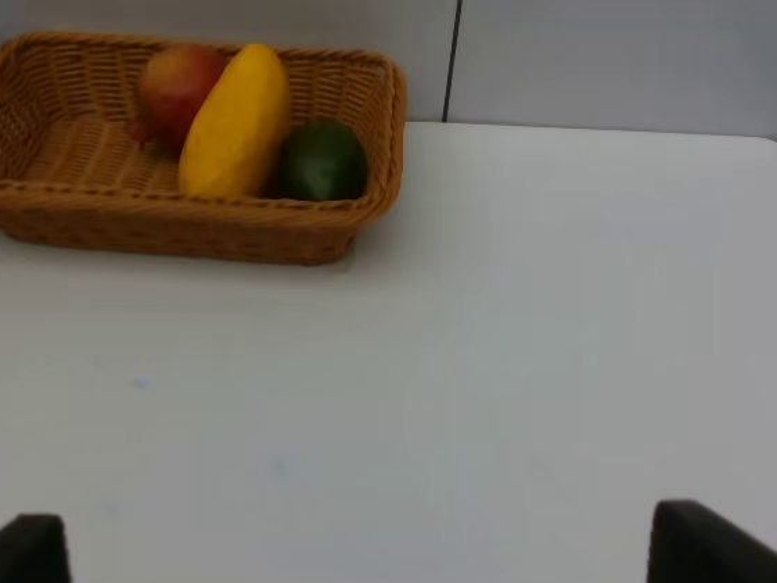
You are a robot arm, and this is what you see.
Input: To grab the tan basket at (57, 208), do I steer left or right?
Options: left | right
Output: left
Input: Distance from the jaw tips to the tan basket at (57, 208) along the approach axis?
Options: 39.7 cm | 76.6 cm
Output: 39.7 cm
